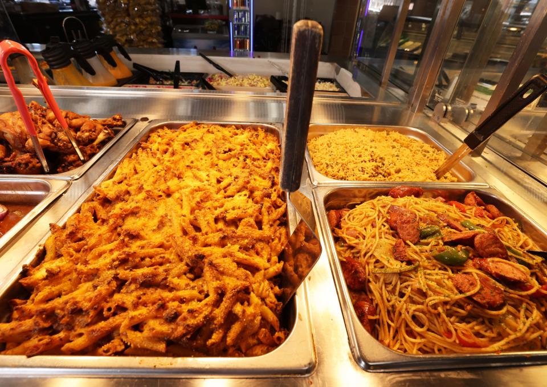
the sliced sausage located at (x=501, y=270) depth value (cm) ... 33.0
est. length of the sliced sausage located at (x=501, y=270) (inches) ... 2.4
